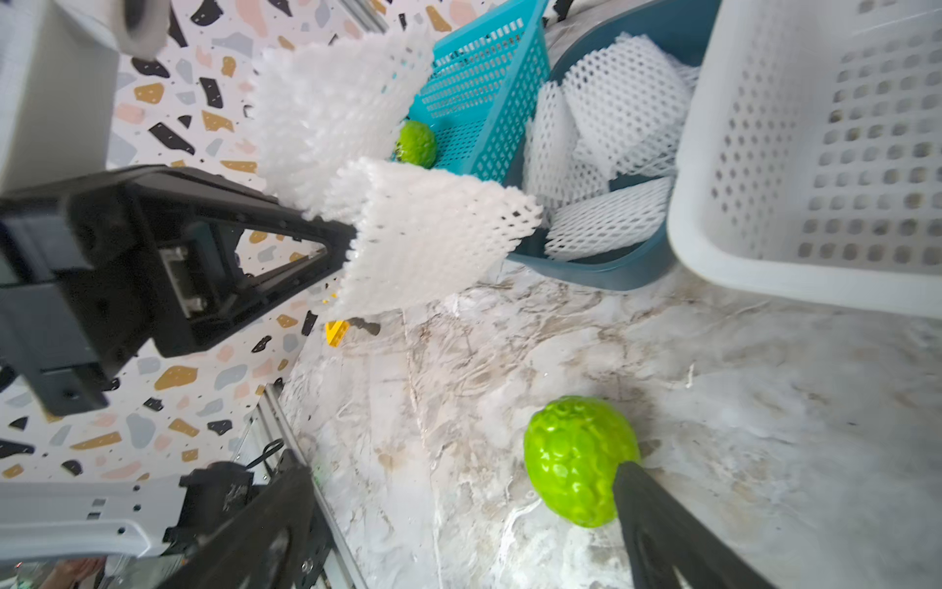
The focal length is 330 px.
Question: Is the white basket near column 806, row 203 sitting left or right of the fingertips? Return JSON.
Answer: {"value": "right"}

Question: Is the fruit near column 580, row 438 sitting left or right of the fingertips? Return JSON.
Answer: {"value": "right"}

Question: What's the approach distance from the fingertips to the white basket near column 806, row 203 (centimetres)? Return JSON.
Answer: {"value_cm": 15.7}

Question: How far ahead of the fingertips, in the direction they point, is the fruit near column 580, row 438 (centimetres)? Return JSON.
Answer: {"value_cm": 7.9}

